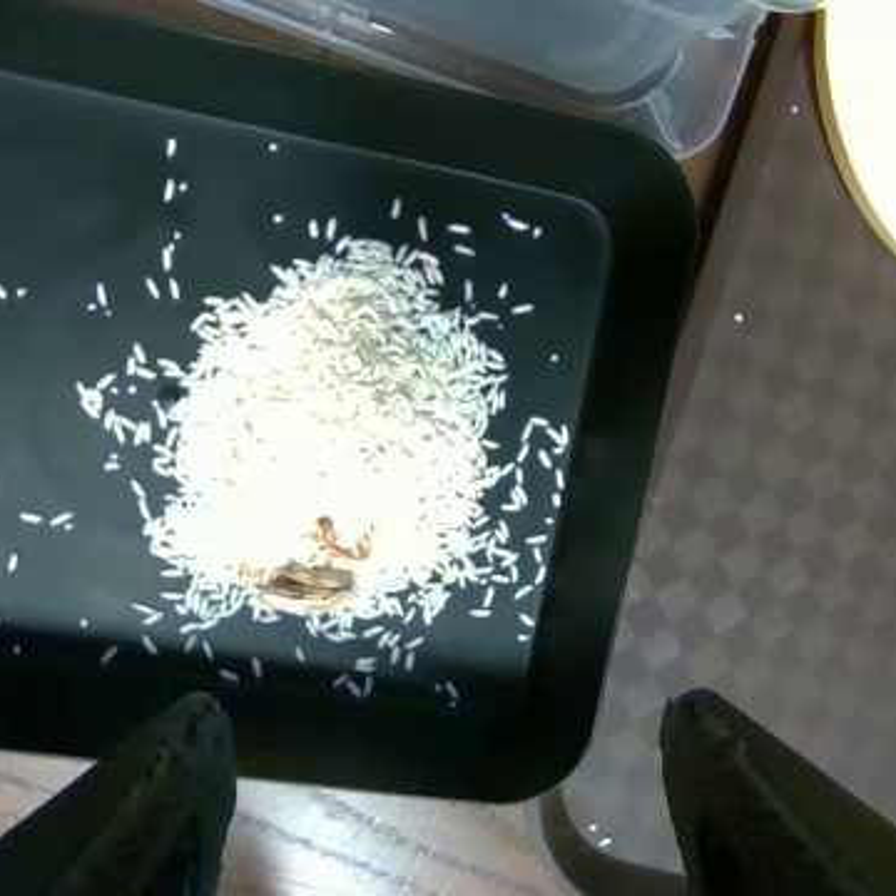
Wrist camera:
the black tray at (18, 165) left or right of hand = left
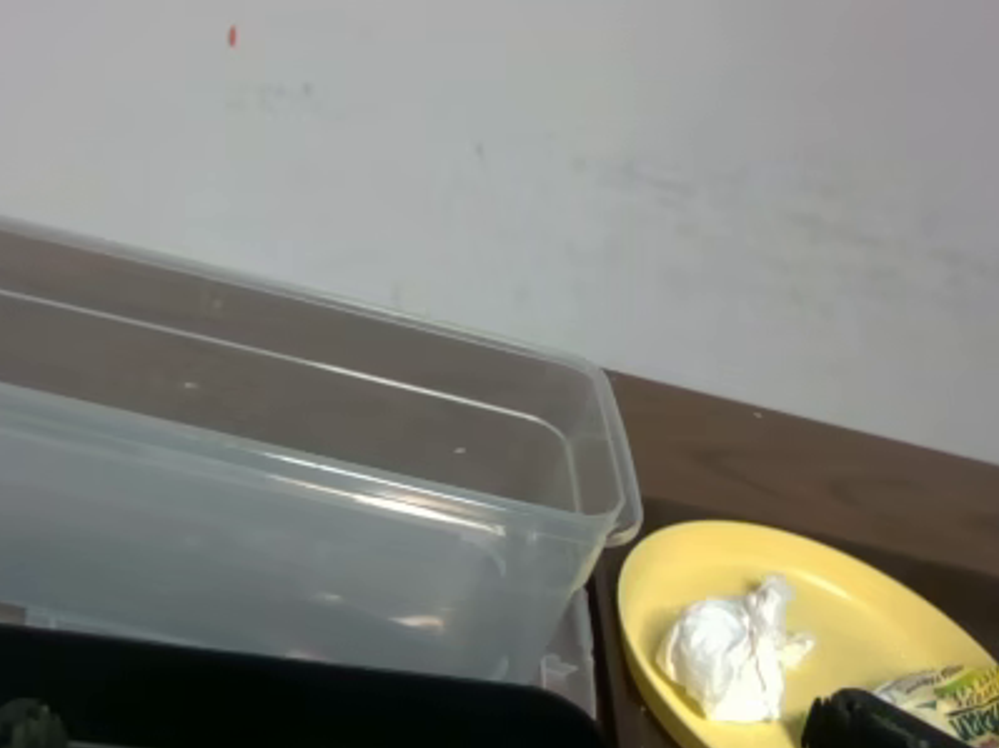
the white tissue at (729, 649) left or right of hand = right
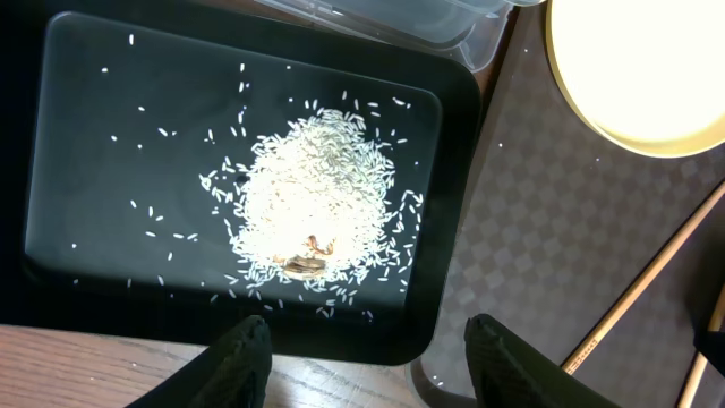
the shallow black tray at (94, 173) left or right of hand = left
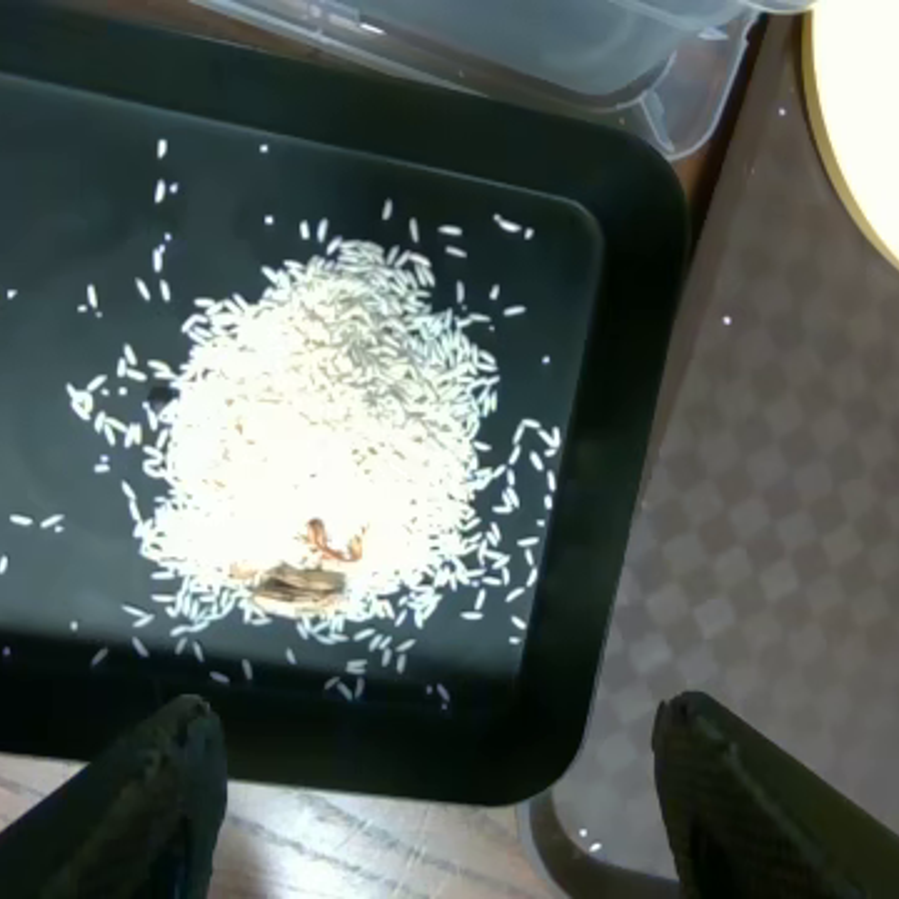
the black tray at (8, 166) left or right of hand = left
